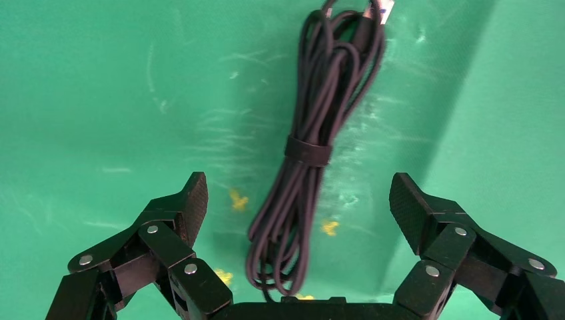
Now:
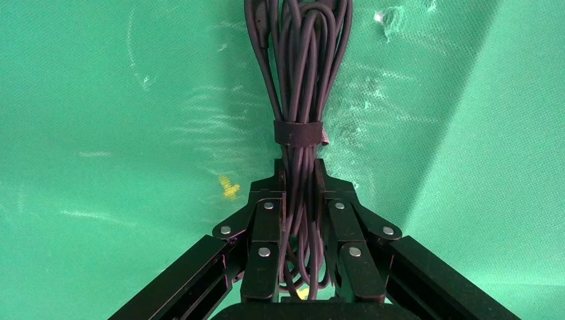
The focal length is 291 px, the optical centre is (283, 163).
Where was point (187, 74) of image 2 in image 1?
[201, 98]
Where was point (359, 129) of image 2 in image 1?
[358, 148]
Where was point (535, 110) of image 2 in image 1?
[520, 130]
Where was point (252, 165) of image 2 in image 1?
[259, 180]
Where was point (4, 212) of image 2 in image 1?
[34, 222]
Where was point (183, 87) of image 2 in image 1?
[197, 110]
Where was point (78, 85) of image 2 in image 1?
[104, 108]
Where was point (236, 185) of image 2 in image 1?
[245, 198]
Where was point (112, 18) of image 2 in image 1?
[135, 50]
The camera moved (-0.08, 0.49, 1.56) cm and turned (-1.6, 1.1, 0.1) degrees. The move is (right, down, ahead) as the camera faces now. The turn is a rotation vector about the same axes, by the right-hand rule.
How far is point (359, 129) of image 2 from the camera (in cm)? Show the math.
In image 1: (358, 148)
Lens distortion: small
With the camera's turn undone = (358, 148) rotated by (1.6, -1.1, -0.1) degrees = (352, 140)
Disparity in y = 140 - 129 = 11 px
Pixels from centre = 140 - 163 = -23 px
Depth = (focal length · move down - pixels from centre · move ahead) / disparity = (291 · 0.49 - (-23) · 1.56) / 11 = (142.59 - (-35.88)) / 11 = 178.47 / 11 = 16.2 cm
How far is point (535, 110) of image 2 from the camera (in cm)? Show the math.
In image 1: (520, 130)
Lens distortion: small
With the camera's turn undone = (520, 130) rotated by (1.6, -1.1, -0.1) degrees = (512, 122)
Disparity in x = 512 - 535 = -23 px
Pixels from centre = 512 - 283 = 229 px
Depth = (focal length · move right - pixels from centre · move ahead) / disparity = (291 · (-0.08) - 229 · 1.56) / (-23) = (-23.28 - 357.24) / (-23) = -380.52 / (-23) = 16.5 cm
